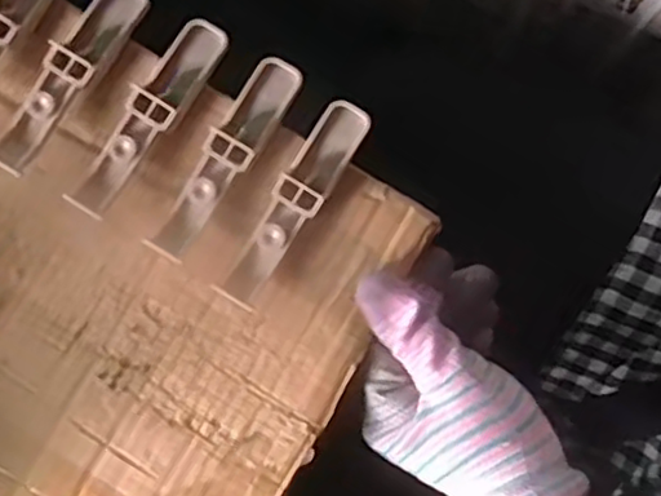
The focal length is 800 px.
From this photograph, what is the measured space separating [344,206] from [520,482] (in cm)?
13.8

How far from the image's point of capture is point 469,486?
330 millimetres

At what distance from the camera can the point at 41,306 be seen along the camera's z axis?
36.4 centimetres

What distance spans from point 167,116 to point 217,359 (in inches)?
4.24

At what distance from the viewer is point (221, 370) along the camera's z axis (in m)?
0.350

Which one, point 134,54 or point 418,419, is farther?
point 134,54

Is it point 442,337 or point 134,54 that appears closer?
point 442,337

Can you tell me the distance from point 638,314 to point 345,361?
0.162m

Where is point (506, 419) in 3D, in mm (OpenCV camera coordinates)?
(71, 69, 321)

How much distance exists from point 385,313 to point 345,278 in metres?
0.026

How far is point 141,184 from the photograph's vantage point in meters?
0.367

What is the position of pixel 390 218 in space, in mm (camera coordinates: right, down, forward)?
(27, -13, 355)

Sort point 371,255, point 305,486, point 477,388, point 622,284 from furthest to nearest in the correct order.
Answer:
point 305,486 → point 622,284 → point 371,255 → point 477,388

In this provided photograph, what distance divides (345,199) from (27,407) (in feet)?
0.546

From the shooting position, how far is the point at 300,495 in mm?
570

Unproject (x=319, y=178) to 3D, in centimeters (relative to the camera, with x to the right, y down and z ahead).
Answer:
(-0.5, -3.0, 35.3)

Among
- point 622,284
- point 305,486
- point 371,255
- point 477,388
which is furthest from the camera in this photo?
point 305,486

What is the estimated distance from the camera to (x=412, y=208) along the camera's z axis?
13.95 inches

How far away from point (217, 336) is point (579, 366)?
0.681ft

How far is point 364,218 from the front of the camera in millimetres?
354

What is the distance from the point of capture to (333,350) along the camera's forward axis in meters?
0.344

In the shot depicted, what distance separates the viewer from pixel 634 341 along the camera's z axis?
41.4 cm
